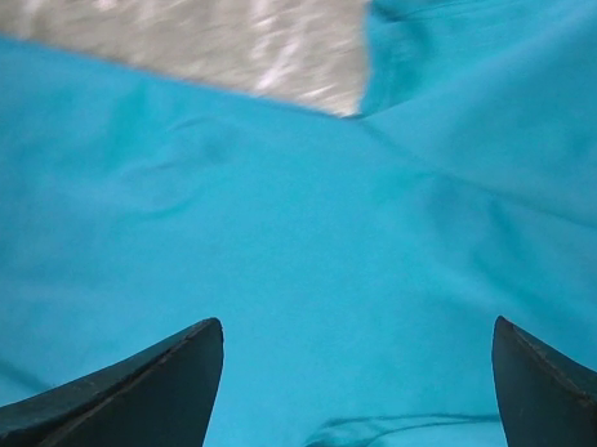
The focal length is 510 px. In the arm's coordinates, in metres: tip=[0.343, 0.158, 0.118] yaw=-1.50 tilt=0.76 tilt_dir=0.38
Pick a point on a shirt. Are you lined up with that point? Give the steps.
Shirt: pixel (338, 222)
Going straight down, the gripper lands at: (425, 273)
Error right in the picture ≈ -0.045 m
Error up in the picture ≈ 0.024 m
Picture right, in the arm's axes = (cos(yaw), sin(yaw)) = (cos(-1.50), sin(-1.50)) = (0.071, -0.997)
Picture up, in the arm's axes = (-sin(yaw), cos(yaw)) = (0.997, 0.071)
Move = error right × picture right + error up × picture up = -0.045 × (0.071, -0.997) + 0.024 × (0.997, 0.071) = (0.021, 0.047) m
Target = tip + move = (0.343, 0.158) + (0.021, 0.047) = (0.364, 0.205) m
Distance to move = √(0.021² + 0.047²) = 0.051 m
Lined up (within 0.02 m)? 0.051 ≥ 0.02, so no
